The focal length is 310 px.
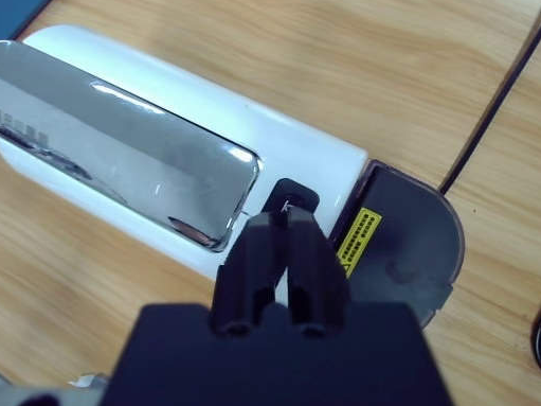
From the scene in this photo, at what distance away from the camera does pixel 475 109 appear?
316 mm

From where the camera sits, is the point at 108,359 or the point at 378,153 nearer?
the point at 378,153

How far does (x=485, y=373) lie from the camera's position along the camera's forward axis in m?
0.31

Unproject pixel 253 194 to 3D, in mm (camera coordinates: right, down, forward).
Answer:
(-7, -4, 138)

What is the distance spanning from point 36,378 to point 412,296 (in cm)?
54.3

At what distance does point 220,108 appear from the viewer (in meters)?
0.15

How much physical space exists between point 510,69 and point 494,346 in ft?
0.91

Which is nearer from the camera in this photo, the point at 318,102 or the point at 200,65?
the point at 318,102

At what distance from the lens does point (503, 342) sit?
1.016 feet

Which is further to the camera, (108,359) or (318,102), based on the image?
(108,359)

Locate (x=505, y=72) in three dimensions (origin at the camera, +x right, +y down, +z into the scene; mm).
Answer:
(229, -127, 310)

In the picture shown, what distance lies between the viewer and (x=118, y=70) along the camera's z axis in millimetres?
164

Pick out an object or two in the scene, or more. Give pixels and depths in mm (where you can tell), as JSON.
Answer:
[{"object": "chrome lid", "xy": [108, 152], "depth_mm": 155}, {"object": "coffee machine", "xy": [181, 183], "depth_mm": 147}, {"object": "yellow label", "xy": [356, 237], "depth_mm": 180}, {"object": "grey water tank", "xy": [404, 252]}]

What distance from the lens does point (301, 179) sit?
136 millimetres

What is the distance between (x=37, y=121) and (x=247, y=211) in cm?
11.9

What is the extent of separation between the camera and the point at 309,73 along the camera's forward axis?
353mm

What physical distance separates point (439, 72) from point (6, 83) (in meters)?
0.35

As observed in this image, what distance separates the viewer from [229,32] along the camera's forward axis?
1.221 ft
